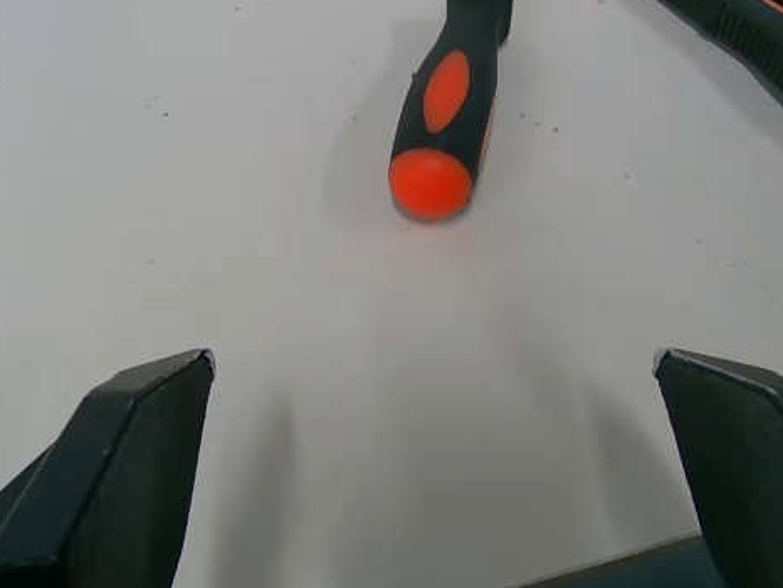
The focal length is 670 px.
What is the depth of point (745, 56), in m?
0.196
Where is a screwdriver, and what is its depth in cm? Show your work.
Position in the image: (449, 103)
Endpoints: (419, 67), (496, 84)
Apparent span = √((496 − 419)² + (84 − 67)²) = 79 px
Physical span ≈ 2.2 cm
Distance = focal length × physical span ÷ apparent span = 670 × 2.2 ÷ 79 = 18.7 cm
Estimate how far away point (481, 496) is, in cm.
14.2
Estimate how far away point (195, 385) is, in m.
0.096
